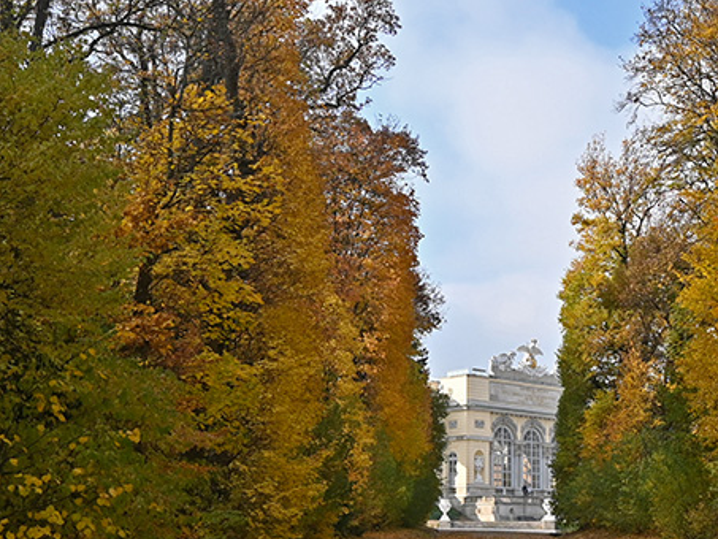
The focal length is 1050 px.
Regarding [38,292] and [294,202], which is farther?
[294,202]

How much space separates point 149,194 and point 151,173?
1.34 feet

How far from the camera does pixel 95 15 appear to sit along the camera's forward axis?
731 inches

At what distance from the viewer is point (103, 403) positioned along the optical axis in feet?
36.0

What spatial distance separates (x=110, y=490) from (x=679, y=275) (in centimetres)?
1401

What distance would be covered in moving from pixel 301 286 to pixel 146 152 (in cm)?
484

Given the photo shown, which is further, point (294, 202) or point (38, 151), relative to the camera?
point (294, 202)

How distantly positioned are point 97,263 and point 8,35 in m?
2.46

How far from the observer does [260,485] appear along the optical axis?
1716 cm

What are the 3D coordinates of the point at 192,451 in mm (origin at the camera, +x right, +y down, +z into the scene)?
(-2577, 2919, 17195)

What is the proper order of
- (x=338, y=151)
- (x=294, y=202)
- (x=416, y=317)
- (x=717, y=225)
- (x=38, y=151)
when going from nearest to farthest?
(x=38, y=151) → (x=717, y=225) → (x=294, y=202) → (x=338, y=151) → (x=416, y=317)

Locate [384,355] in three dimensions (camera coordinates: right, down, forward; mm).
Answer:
(820, 2593, 31392)

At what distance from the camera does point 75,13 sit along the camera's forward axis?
64.9 feet

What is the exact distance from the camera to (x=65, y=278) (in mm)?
10477

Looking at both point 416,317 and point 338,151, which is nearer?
point 338,151

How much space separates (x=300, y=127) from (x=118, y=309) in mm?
10501

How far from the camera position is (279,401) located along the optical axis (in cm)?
1814

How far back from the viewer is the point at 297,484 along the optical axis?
60.5 feet

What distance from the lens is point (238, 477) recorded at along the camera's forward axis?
17.2m

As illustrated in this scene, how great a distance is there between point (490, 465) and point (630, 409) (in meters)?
48.0

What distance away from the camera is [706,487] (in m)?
19.9

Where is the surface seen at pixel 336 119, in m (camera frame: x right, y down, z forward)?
(-0.42, -3.53, 26.13)

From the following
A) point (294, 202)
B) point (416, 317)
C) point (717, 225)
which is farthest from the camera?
point (416, 317)
